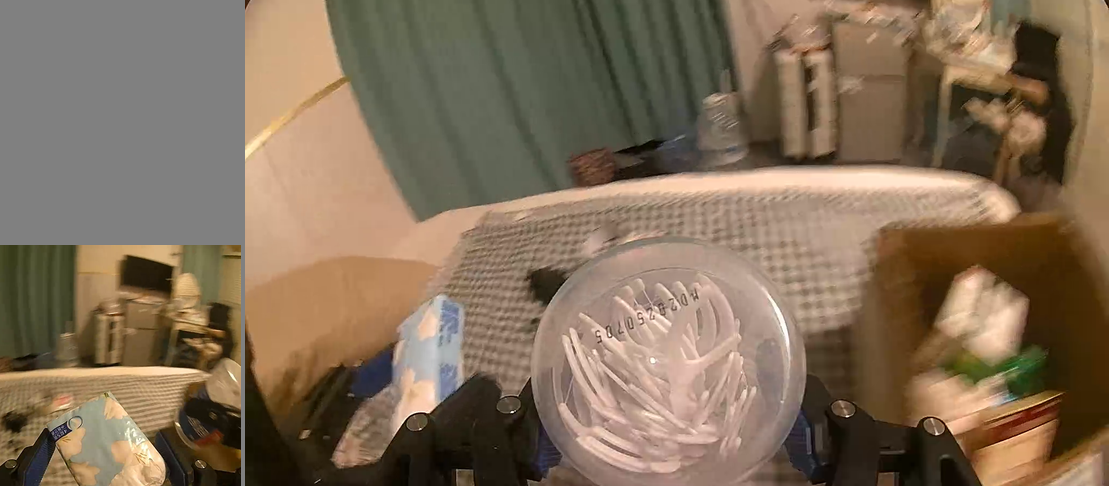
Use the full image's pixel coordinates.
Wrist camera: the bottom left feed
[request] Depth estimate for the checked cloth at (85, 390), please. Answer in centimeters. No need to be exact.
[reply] It's roughly 51 centimeters from the lens.
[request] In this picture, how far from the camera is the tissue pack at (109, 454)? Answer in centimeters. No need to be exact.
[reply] Estimated at 8 centimeters.
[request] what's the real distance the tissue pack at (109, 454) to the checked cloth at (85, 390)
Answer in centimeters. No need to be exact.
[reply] Roughly 45 centimeters.
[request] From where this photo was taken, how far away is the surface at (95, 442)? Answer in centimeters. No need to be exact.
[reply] Close to 8 centimeters.
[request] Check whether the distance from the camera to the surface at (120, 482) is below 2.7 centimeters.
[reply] nope
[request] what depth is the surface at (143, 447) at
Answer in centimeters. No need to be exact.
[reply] That's 8 centimeters.
